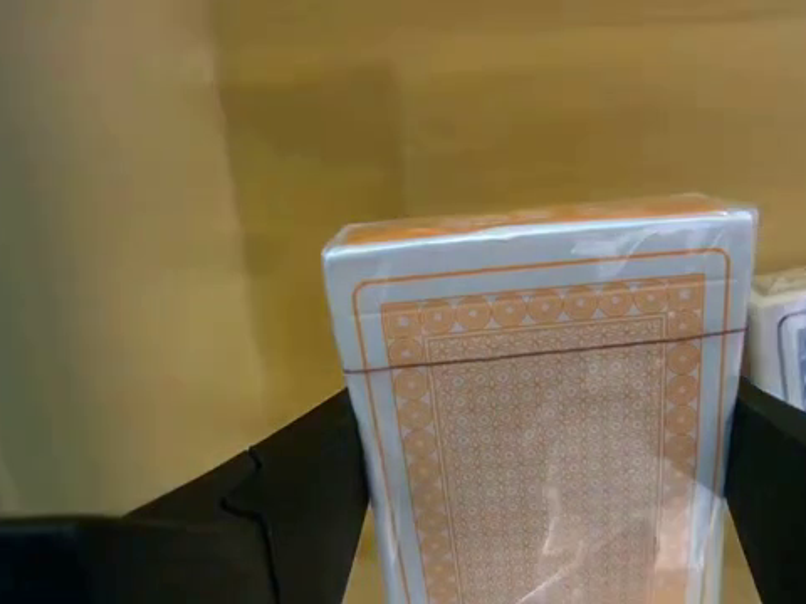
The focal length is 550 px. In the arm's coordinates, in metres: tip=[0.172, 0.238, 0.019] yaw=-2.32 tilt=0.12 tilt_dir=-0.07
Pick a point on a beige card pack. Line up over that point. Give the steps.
Beige card pack: at (551, 395)
Spot straight below the gripper: (537, 401)
Gap right in the image ≈ 0.002 m
Gap up in the image ≈ 0.011 m
Image right, in the arm's axes = (cos(yaw), sin(yaw)) = (cos(-2.32), sin(-2.32)) = (-0.681, -0.732)
Image up, in the arm's axes = (-sin(yaw), cos(yaw)) = (0.732, -0.681)
Move = gap right * image right + gap up * image up = 0.002 * (-0.681, -0.732) + 0.011 * (0.732, -0.681) = (0.007, -0.009) m
New position = tip + move = (0.172, 0.238) + (0.007, -0.009) = (0.179, 0.229) m
Length of the move = sqrt(0.007^2 + (-0.009)^2) = 0.011 m
Lined up before moving (within 0.02 m)? 0.011 < 0.02, so yes
